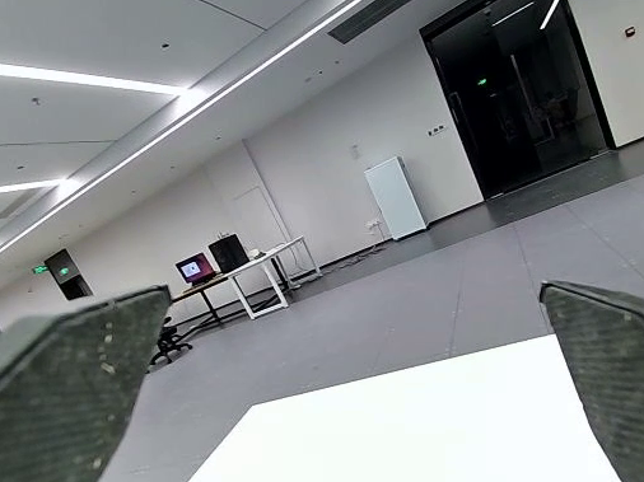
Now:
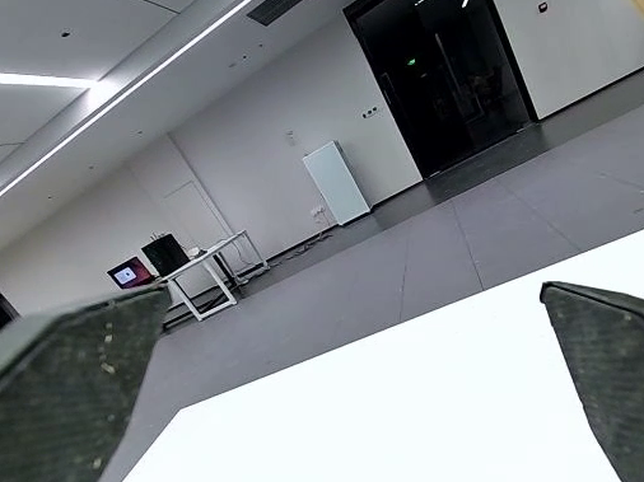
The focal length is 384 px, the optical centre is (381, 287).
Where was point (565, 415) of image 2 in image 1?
out of view
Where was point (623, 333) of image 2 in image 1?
on the gripper
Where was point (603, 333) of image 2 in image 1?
on the gripper
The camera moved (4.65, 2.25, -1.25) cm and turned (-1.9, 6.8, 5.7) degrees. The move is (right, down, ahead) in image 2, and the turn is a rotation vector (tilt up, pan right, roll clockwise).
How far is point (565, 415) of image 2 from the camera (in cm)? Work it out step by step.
Same point in image 1: out of view, so can't triangulate
Estimated depth ≈ 28.8 cm
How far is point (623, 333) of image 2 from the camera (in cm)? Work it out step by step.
Same point in image 1: it moves with the camera, so can't triangulate
Estimated depth ≈ 6.8 cm
